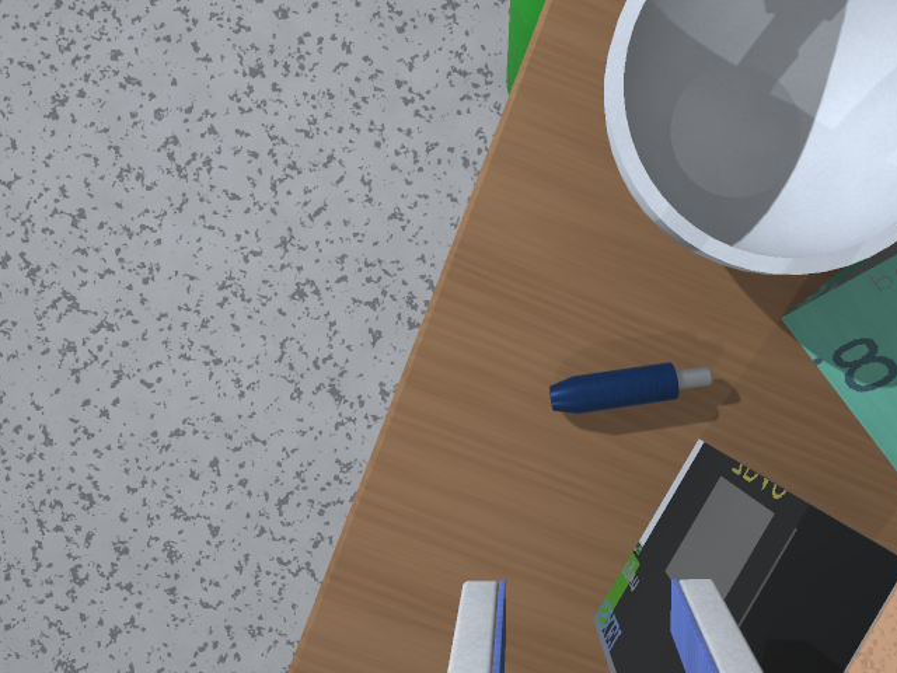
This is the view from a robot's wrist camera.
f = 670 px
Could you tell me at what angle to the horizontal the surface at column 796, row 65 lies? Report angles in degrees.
41
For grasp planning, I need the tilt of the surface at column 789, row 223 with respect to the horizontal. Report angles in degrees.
51
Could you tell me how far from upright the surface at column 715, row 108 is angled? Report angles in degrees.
90
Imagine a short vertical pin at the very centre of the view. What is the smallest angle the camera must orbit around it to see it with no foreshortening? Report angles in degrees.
86
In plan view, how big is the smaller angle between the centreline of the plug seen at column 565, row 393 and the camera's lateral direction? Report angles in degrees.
8
